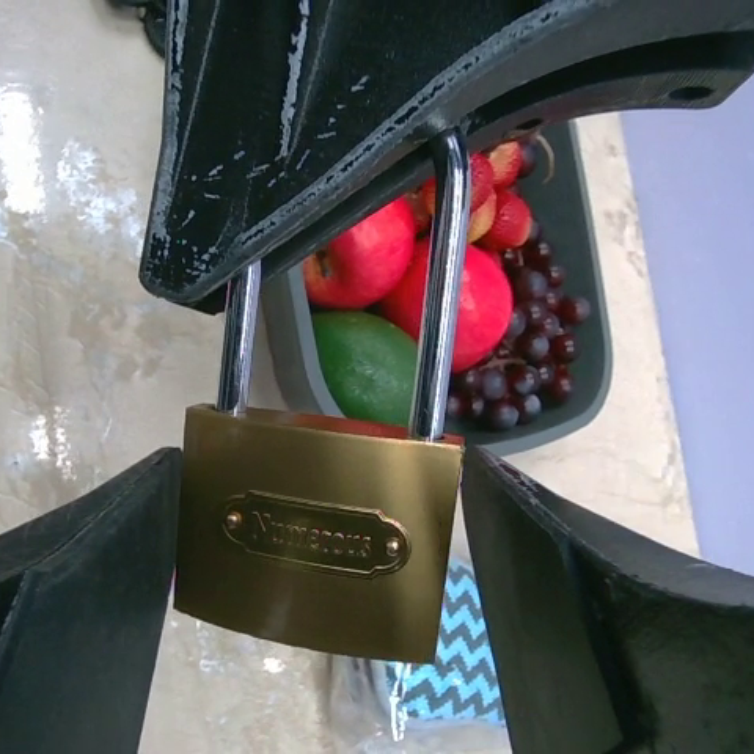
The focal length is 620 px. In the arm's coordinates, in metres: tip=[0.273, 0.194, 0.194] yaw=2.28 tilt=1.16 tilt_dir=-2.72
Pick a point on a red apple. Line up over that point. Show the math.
Red apple: pixel (366, 259)
Spot straight below the gripper: (322, 460)
Offset right in the picture ≈ 0.095 m
Offset up in the picture ≈ 0.111 m
Picture right, in the arm's axes = (cos(yaw), sin(yaw)) = (cos(2.28), sin(2.28)) = (-0.651, 0.759)
Picture up, in the arm's axes = (-sin(yaw), cos(yaw)) = (-0.759, -0.651)
Move = offset right × picture right + offset up × picture up = 0.095 × (-0.651, 0.759) + 0.111 × (-0.759, -0.651) = (-0.146, 0.000) m
Goal = tip + move = (0.273, 0.194) + (-0.146, 0.000) = (0.127, 0.194) m
Distance to move = √((-0.146)² + 0.000²) = 0.146 m
Lined up to begin with (within 0.02 m)? 0.146 ≥ 0.02, so no
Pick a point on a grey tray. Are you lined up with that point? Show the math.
Grey tray: pixel (558, 203)
Spot straight below the gripper: (322, 460)
Offset right in the picture ≈ 0.285 m
Offset up in the picture ≈ 0.208 m
Picture right, in the arm's axes = (cos(yaw), sin(yaw)) = (cos(2.28), sin(2.28)) = (-0.651, 0.759)
Picture up, in the arm's axes = (-sin(yaw), cos(yaw)) = (-0.759, -0.651)
Move = offset right × picture right + offset up × picture up = 0.285 × (-0.651, 0.759) + 0.208 × (-0.759, -0.651) = (-0.343, 0.081) m
Goal = tip + move = (0.273, 0.194) + (-0.343, 0.081) = (-0.070, 0.275) m
Distance to move = √((-0.343)² + 0.081²) = 0.352 m
Lined up (within 0.02 m)? 0.352 ≥ 0.02, so no
